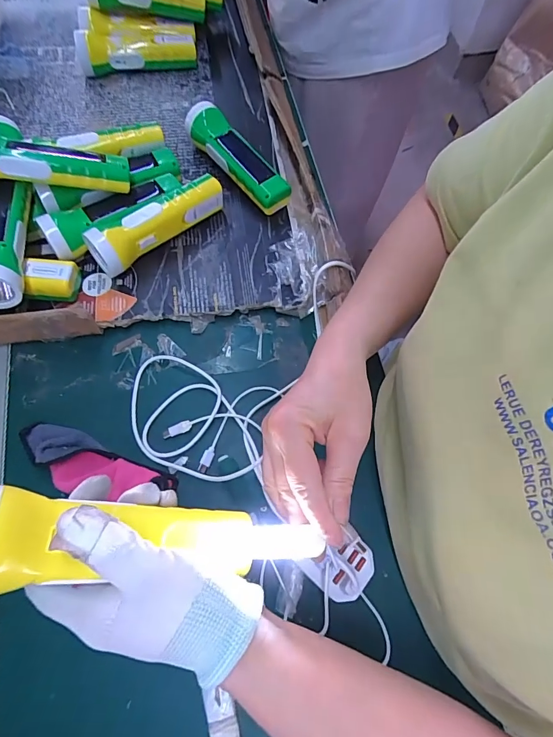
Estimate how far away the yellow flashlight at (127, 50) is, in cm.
58.1
